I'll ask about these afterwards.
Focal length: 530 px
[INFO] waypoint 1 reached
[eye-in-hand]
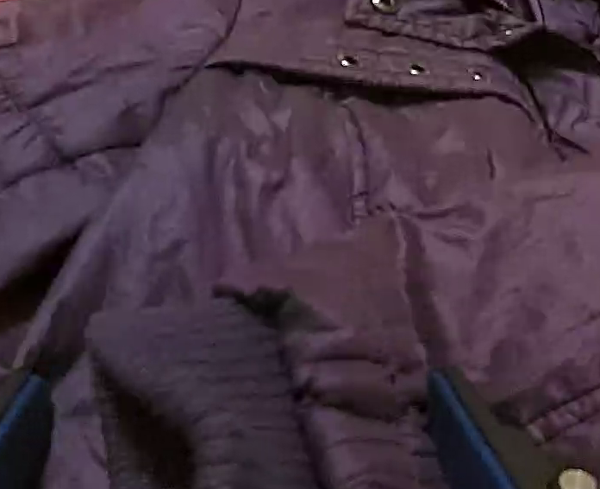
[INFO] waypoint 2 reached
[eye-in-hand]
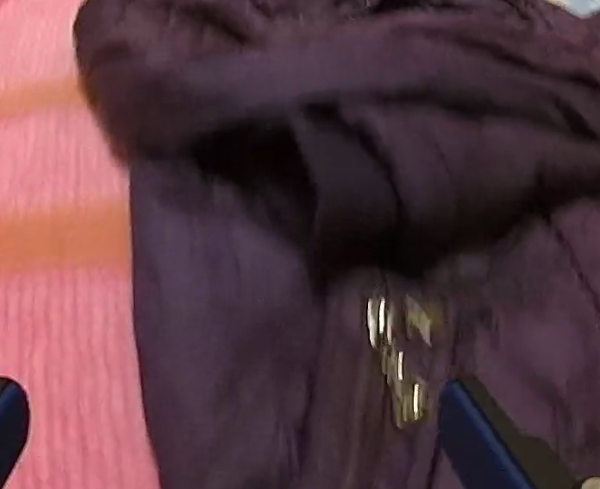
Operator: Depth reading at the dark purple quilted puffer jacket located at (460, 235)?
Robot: about 22.0 centimeters
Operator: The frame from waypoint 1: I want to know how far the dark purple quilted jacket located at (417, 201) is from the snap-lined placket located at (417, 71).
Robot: about 8.3 centimeters
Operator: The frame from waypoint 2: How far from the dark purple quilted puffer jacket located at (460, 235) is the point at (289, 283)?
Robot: about 7.5 centimeters
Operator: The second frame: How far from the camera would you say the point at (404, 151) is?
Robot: about 22.3 centimeters
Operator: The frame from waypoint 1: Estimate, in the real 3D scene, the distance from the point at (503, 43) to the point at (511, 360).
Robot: about 17.2 centimeters
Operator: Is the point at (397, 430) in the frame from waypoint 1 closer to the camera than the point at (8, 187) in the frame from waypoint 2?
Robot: yes
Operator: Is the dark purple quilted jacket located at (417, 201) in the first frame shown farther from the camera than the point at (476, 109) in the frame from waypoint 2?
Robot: no
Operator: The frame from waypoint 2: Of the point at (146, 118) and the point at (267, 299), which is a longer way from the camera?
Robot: the point at (146, 118)
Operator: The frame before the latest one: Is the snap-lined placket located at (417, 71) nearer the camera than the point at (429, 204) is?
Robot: no
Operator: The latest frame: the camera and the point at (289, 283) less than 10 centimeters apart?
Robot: no
